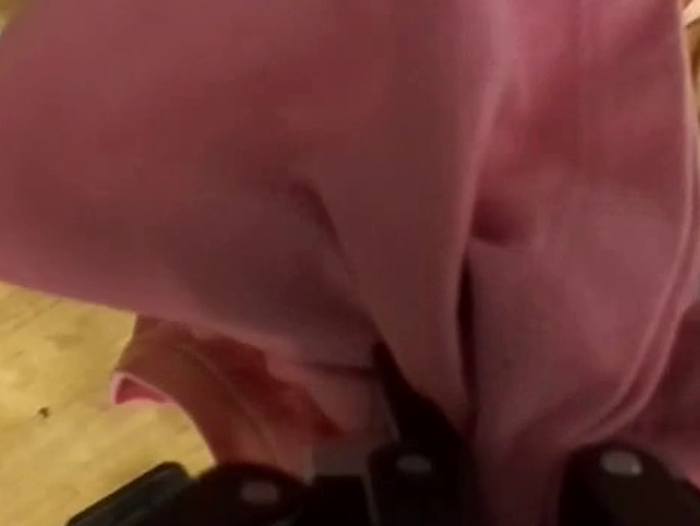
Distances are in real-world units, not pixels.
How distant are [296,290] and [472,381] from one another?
0.030m

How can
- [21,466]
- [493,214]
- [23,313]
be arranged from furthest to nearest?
[21,466] > [23,313] > [493,214]

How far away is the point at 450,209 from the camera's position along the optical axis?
0.145 m

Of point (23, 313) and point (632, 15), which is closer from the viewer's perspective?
point (632, 15)

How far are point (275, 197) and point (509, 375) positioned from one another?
0.044m

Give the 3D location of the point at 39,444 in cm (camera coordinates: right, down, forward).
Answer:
(-16.3, 9.5, 56.1)

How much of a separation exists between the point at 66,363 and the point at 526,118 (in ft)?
1.414

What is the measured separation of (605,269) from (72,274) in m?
0.080

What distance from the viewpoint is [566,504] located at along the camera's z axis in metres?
0.129

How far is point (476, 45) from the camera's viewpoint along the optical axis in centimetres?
14.9

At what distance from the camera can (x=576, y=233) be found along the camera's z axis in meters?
0.152

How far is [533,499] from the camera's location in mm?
141

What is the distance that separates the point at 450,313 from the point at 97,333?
426 mm

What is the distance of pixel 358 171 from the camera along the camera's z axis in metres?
0.155

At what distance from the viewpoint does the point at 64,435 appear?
564 millimetres

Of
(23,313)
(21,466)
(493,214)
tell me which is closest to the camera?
(493,214)

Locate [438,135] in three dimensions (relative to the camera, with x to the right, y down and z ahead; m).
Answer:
(0.012, -0.017, 0.148)

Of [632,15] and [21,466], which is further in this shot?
[21,466]

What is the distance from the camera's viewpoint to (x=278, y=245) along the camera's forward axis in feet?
0.532

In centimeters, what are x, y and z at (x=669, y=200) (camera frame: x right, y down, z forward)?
(4.3, -0.8, 15.5)

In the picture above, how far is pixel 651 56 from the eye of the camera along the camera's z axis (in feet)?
0.527
